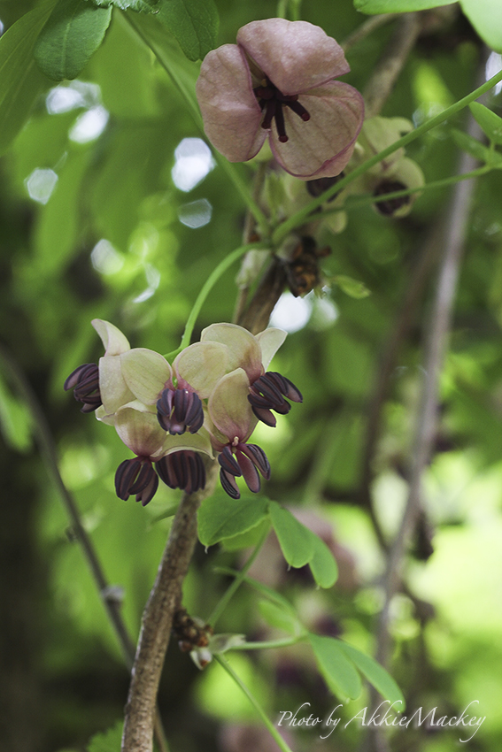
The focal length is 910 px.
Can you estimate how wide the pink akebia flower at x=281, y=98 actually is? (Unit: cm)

2.5 centimeters

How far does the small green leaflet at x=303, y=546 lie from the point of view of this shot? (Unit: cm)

The depth is 14.3 centimeters.

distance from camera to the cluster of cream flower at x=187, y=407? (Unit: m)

Looks like 0.126 meters.

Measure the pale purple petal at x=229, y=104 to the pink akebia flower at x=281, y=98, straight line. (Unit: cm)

Straight line: 0.8 centimeters.

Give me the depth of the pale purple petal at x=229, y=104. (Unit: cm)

The depth is 13.2 centimeters.

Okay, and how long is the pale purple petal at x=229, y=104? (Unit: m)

I make the pale purple petal at x=229, y=104 about 0.017 meters.

